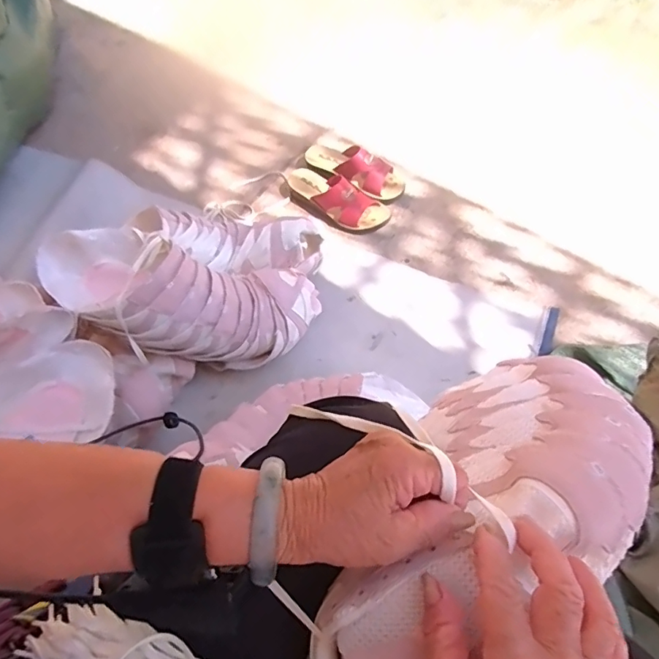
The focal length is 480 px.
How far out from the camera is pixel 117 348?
78.7cm

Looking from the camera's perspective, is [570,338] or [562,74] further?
[562,74]

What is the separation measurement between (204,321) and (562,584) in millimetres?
570

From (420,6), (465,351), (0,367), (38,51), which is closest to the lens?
(0,367)

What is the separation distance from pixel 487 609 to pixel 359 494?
79 millimetres

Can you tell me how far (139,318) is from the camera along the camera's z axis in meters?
0.666

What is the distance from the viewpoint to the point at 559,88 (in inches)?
48.23

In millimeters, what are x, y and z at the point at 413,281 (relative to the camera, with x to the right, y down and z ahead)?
(159, -90, 911)

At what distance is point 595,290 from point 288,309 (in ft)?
1.889

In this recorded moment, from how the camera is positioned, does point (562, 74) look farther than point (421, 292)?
Yes

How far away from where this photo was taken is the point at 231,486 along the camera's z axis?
0.258 metres

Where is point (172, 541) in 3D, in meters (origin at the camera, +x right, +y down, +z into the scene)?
(-0.080, 0.108, 0.246)

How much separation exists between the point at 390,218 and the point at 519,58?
0.689m

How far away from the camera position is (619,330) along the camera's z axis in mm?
870

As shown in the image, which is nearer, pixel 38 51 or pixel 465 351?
pixel 465 351

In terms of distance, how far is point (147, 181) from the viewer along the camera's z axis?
105.5 cm

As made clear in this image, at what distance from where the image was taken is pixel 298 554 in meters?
0.253

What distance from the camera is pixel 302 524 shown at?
0.820 feet

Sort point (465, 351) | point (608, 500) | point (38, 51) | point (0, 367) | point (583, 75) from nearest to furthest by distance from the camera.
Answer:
1. point (608, 500)
2. point (0, 367)
3. point (465, 351)
4. point (38, 51)
5. point (583, 75)

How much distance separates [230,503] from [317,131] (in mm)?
1043

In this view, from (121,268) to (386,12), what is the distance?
1147 mm

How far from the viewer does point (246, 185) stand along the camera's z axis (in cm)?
104.5

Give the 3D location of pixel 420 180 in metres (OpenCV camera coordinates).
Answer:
(0.197, -0.323, 1.044)
